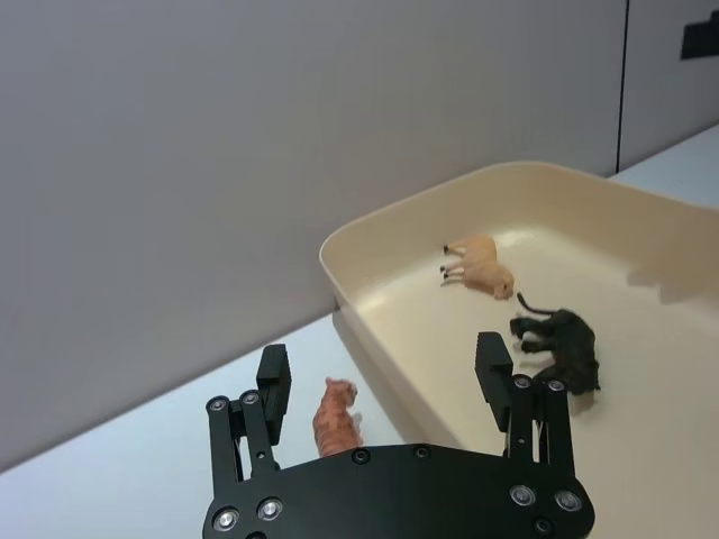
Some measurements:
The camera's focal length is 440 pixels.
> Guess how far the spot at (306, 391) is from the lens. I need it in inches. Roughly is fine. Number only.
14
> Which is more close to camera, the spot at (201, 83) or the spot at (403, 18)?
spot at (201, 83)
> Is it the case that the spot at (677, 275) is closer to the camera than the spot at (646, 436)? Write 1 for yes and 0 for no.
0
